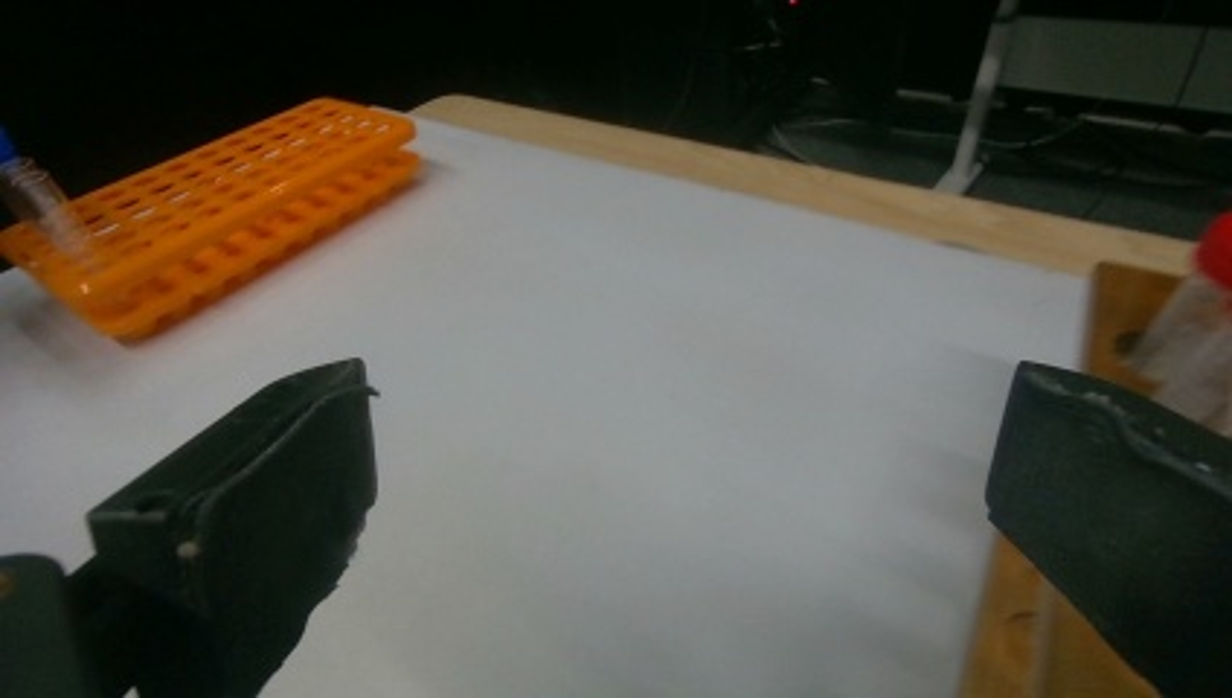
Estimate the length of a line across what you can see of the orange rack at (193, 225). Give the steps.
Actual size: about 22.7 cm
Edges: (52, 293), (405, 142)
Apparent size = sqrt((405 - 52)^2 + (293 - 142)^2) = 384 px
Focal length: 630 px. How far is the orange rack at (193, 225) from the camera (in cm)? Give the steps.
Distance from the camera = focal length * actual size / apparent size = 630 * 22.7 / 384 = 37.2 cm
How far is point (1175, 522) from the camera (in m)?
0.061
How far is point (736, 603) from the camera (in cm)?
22.1
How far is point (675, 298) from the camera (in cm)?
35.3
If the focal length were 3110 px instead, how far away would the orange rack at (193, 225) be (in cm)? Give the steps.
Distance from the camera = focal length * actual size / apparent size = 3110 * 22.7 / 384 = 183.8 cm
